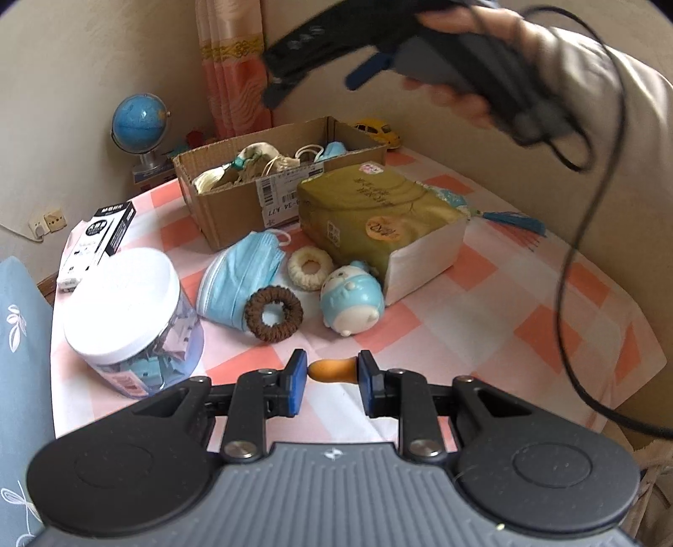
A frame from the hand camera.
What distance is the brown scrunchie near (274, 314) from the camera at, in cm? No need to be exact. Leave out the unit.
25
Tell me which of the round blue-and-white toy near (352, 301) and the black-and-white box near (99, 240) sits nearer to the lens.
round blue-and-white toy
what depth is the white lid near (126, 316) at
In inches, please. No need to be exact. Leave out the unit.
7
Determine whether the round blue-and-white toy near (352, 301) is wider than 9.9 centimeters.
No.
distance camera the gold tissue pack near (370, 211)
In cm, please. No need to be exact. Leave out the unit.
25
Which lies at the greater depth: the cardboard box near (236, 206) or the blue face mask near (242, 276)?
cardboard box
